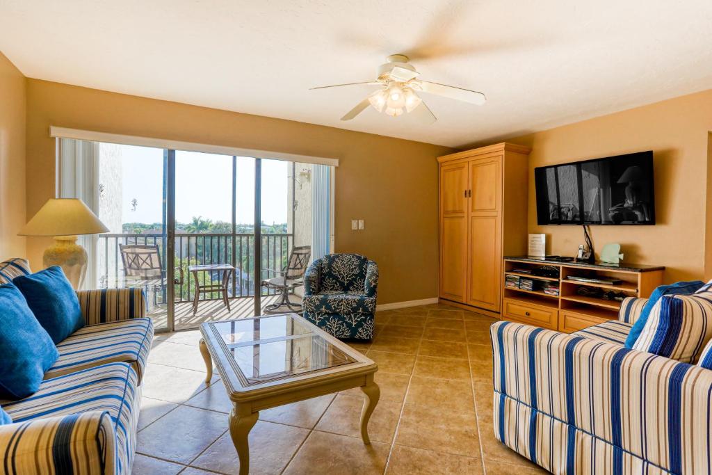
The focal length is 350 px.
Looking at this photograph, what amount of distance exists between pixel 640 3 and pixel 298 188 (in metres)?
3.39

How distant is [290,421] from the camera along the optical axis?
2041 mm

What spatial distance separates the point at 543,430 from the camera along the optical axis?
1606 millimetres

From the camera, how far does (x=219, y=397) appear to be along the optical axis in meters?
2.30

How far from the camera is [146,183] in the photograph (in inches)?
138

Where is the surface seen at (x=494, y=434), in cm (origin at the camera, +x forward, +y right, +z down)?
(190, 74, 105)

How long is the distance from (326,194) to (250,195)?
90 centimetres

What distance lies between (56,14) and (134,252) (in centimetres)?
212

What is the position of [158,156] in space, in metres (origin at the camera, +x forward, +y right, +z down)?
(3.53, -1.96, -0.81)

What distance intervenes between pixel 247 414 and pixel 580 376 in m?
1.37

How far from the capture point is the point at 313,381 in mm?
1593

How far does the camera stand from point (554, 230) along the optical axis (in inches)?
167

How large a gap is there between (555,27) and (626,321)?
1.98 m

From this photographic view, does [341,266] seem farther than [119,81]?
Yes

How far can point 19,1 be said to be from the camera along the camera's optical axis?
1927 millimetres

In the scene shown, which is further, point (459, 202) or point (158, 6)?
point (459, 202)

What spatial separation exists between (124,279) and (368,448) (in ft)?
9.86

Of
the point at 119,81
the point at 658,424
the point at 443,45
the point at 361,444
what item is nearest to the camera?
the point at 658,424

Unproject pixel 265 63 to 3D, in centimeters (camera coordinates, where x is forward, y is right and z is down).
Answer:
(262, -67, -129)

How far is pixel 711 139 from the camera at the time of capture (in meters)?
3.06

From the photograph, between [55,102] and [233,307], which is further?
[233,307]

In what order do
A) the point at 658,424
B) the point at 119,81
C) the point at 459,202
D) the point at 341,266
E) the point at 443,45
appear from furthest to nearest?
1. the point at 459,202
2. the point at 341,266
3. the point at 119,81
4. the point at 443,45
5. the point at 658,424

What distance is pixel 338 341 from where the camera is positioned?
6.97 feet
